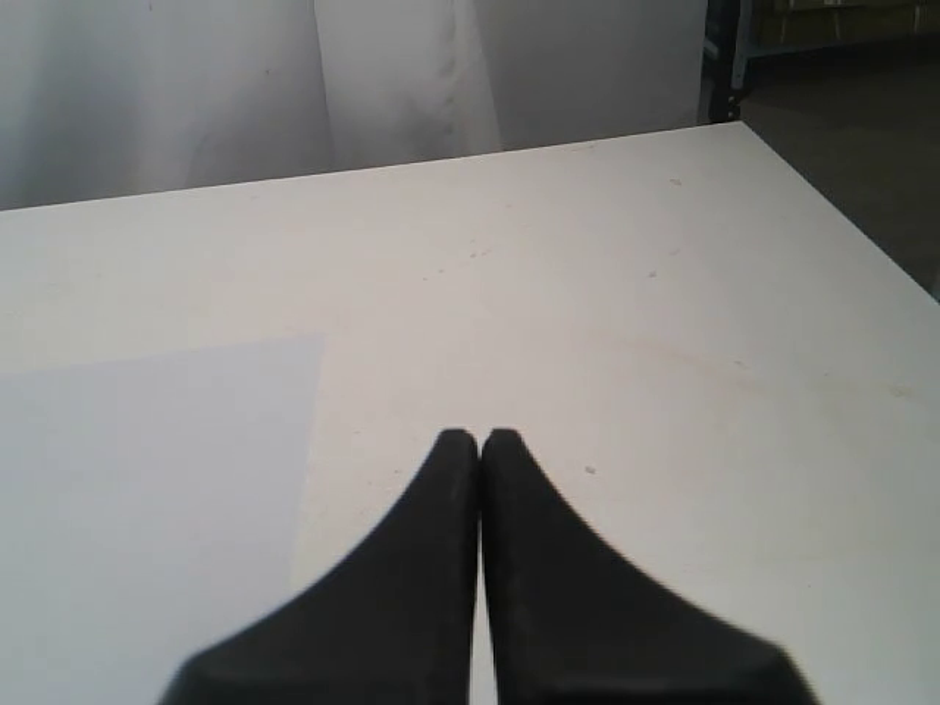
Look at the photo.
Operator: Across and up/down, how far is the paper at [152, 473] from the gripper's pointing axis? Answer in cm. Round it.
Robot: 16cm to the left; 13cm down
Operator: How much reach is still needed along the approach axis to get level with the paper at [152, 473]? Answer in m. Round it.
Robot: about 0.22m
